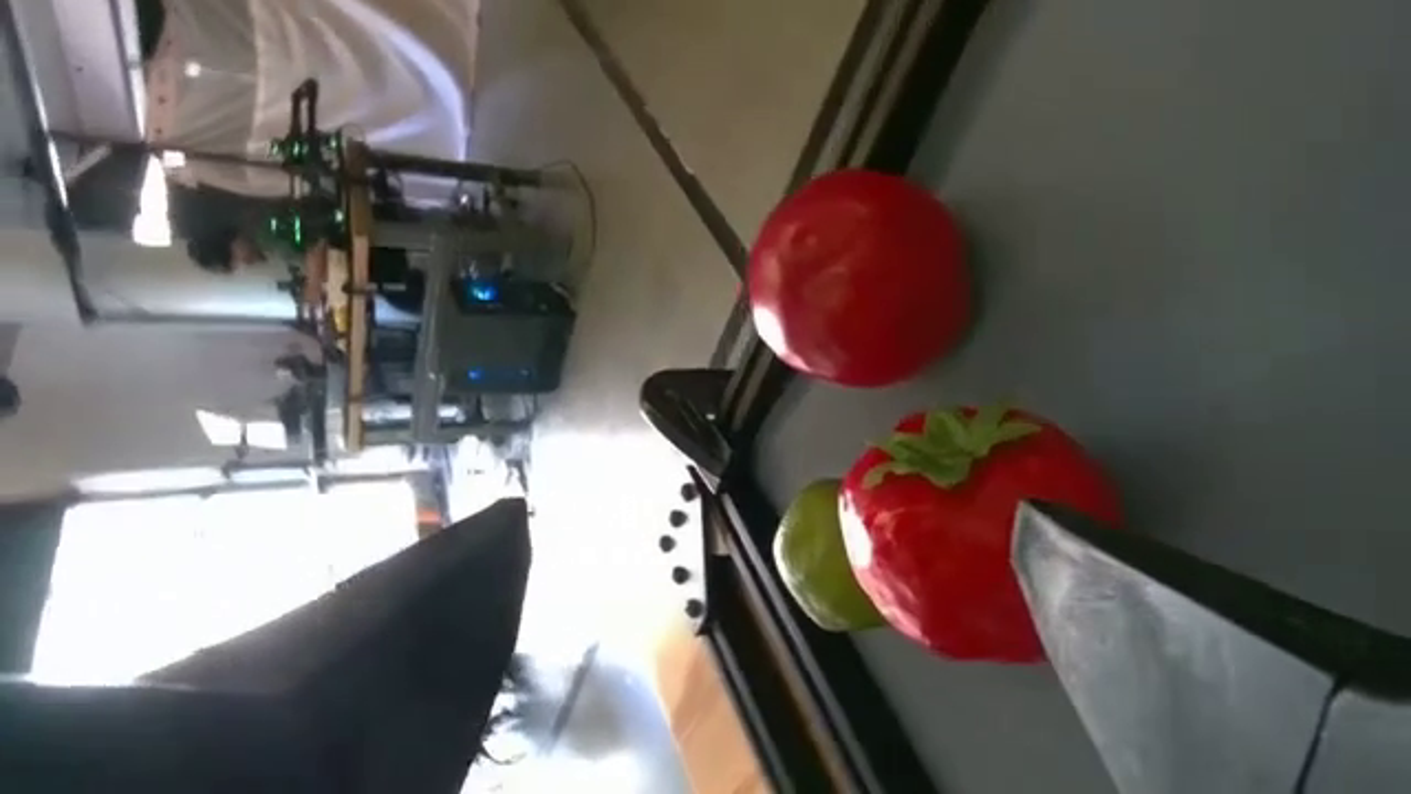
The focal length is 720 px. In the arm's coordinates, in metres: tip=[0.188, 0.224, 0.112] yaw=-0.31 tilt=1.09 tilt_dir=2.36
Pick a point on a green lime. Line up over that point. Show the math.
Green lime: at (810, 554)
Going straight down, the gripper lands at: (1205, 498)
Gap right in the image ≈ -0.101 m
Gap up in the image ≈ -0.022 m
Image right, in the arm's axes = (cos(yaw), sin(yaw)) = (cos(-0.31), sin(-0.31)) = (0.952, -0.305)
Image up, in the arm's axes = (-sin(yaw), cos(yaw)) = (0.305, 0.952)
Move = gap right × image right + gap up × image up = -0.101 × (0.952, -0.305) + (-0.022) × (0.305, 0.952) = (-0.103, 0.010) m
Target = tip + move = (0.188, 0.224) + (-0.103, 0.010) = (0.085, 0.234) m
Length of the move = √((-0.103)² + 0.010²) = 0.103 m
Already lined up (within 0.02 m)? 0.103 ≥ 0.02, so no
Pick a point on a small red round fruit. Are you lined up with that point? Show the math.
Small red round fruit: at (860, 276)
Going straight down, the gripper lands at: (1205, 498)
Gap right in the image ≈ -0.063 m
Gap up in the image ≈ 0.063 m
Image right, in the arm's axes = (cos(yaw), sin(yaw)) = (cos(-0.31), sin(-0.31)) = (0.952, -0.305)
Image up, in the arm's axes = (-sin(yaw), cos(yaw)) = (0.305, 0.952)
Move = gap right × image right + gap up × image up = -0.063 × (0.952, -0.305) + 0.063 × (0.305, 0.952) = (-0.041, 0.079) m
Target = tip + move = (0.188, 0.224) + (-0.041, 0.079) = (0.147, 0.303) m
Length of the move = √((-0.041)² + 0.079²) = 0.089 m
Lined up (within 0.02 m)? 0.089 ≥ 0.02, so no
